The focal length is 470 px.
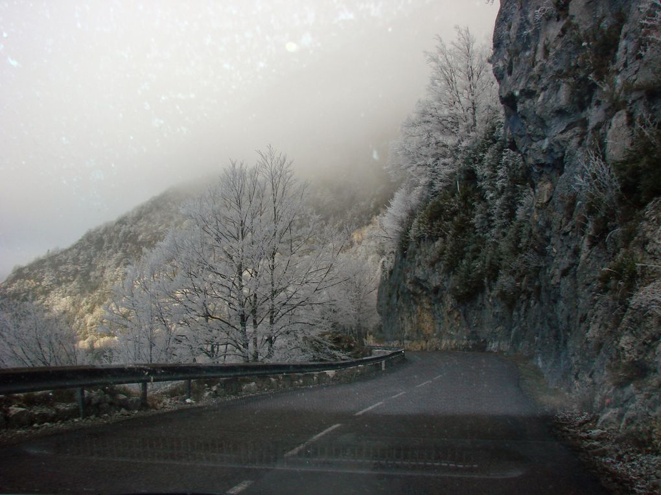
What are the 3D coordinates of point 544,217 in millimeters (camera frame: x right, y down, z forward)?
(7965, -1124, 17359)

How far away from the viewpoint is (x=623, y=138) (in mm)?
11094

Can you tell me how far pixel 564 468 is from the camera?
5410 millimetres

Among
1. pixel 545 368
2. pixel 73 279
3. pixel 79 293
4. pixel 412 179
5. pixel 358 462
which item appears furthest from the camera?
pixel 73 279

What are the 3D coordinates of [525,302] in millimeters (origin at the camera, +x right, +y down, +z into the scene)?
(10625, 3023, 25391)

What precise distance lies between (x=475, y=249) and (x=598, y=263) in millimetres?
23101

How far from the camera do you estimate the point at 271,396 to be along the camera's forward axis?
12188mm

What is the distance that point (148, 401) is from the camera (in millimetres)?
9953

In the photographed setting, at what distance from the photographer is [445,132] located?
39375mm

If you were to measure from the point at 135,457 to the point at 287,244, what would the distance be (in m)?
13.4

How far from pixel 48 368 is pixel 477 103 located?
120ft

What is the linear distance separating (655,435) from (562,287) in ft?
27.5

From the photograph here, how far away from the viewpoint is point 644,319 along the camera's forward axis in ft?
24.3

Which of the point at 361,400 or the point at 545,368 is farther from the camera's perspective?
the point at 545,368

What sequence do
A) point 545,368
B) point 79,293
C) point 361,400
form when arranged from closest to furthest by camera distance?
1. point 361,400
2. point 545,368
3. point 79,293

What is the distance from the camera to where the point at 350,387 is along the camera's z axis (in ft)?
47.6

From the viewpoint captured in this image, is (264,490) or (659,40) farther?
(659,40)

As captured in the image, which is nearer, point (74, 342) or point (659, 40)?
point (659, 40)

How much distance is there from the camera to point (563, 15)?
1633 cm

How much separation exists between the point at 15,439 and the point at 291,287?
38.9 feet

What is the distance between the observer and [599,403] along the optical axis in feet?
27.1

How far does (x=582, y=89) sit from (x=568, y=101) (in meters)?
0.63

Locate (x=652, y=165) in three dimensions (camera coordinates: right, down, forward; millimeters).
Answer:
(6530, -1664, 9445)
